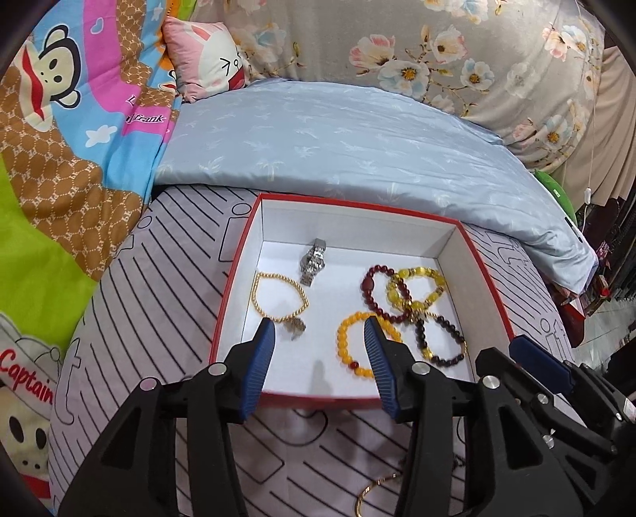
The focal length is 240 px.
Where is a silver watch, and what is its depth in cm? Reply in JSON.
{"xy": [312, 263], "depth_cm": 24.8}
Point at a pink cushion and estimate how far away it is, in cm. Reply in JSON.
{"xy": [204, 65], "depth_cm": 53.3}
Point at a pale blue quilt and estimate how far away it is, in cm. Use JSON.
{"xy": [314, 138], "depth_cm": 41.5}
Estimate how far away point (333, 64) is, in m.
0.77
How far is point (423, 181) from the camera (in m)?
0.36
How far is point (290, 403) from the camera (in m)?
0.13
